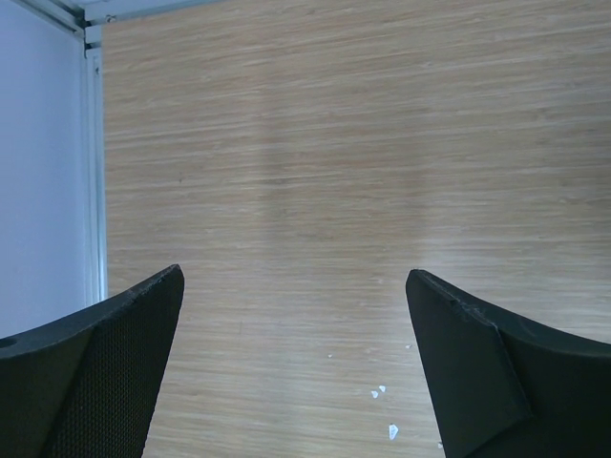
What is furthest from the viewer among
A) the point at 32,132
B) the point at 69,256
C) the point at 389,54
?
the point at 69,256

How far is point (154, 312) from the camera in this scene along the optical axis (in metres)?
0.119

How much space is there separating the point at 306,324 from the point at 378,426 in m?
0.128

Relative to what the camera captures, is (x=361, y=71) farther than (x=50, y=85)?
No

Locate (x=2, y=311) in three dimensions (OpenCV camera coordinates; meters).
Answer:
(-0.344, 0.091, 0.419)

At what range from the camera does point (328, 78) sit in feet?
1.298

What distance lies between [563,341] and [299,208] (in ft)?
1.100

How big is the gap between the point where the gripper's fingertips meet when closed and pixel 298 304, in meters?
0.264

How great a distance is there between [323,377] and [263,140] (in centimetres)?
26.5

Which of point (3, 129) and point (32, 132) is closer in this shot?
point (3, 129)

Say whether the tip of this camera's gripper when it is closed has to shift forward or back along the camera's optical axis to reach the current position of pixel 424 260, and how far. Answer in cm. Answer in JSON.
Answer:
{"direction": "forward", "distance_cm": 22.4}

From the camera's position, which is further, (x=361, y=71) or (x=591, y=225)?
(x=361, y=71)

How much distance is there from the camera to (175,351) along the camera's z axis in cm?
44.3

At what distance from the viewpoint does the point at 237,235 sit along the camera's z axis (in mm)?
423

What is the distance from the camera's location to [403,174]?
0.378 meters

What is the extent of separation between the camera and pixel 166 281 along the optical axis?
13.2 centimetres

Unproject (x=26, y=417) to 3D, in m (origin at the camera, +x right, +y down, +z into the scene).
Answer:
(-0.048, 0.032, 0.064)

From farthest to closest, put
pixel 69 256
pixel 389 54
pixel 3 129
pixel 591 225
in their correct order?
pixel 69 256, pixel 3 129, pixel 389 54, pixel 591 225

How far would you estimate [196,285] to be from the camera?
1.431ft

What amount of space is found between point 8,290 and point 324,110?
41.3 cm

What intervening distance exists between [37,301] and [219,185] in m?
0.274

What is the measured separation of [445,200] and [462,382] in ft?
0.955

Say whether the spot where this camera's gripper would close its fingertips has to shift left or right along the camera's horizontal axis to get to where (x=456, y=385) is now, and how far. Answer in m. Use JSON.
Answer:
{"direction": "right", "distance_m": 0.046}

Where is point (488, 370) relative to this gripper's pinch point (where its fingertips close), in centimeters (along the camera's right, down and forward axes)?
(4.7, 1.5, -6.1)

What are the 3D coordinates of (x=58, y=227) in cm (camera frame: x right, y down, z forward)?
(-32.6, -0.5, 48.8)

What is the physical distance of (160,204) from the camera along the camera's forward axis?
447mm

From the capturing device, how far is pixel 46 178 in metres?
0.473
